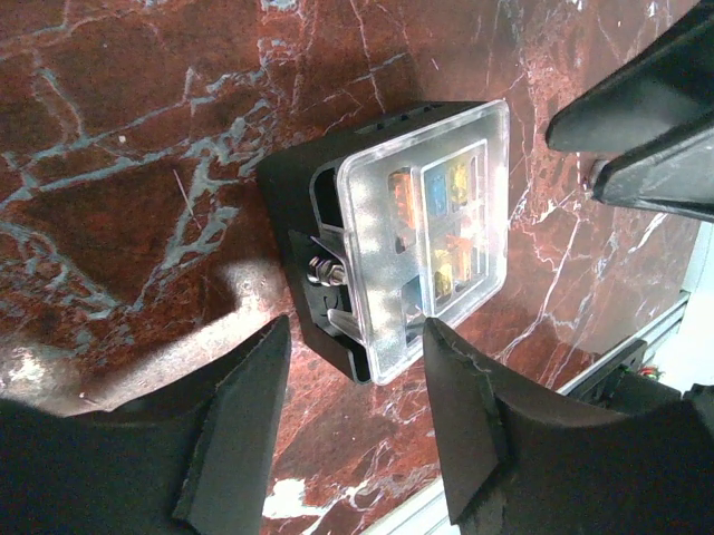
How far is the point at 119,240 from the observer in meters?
0.124

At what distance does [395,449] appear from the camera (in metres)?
0.249

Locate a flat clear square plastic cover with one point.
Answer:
(424, 223)

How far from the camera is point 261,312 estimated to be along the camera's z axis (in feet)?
0.534

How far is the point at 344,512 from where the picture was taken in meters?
0.234

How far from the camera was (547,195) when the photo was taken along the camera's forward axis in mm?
281

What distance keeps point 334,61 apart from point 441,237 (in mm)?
74

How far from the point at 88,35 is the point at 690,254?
702mm

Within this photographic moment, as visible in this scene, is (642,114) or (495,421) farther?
(642,114)

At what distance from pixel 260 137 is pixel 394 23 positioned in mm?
71

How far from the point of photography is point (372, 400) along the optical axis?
0.222m

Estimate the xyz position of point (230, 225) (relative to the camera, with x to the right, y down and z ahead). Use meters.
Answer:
(-0.043, -0.014, 0.145)

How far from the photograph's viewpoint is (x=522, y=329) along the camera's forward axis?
0.313 meters

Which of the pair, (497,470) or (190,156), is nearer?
(497,470)

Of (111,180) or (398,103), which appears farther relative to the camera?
(398,103)

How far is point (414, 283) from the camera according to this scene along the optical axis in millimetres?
155

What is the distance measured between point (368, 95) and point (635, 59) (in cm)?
9.6

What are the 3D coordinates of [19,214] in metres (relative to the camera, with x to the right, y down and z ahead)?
(-0.084, -0.014, 0.107)

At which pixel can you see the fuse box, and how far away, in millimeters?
(296, 184), 128 millimeters
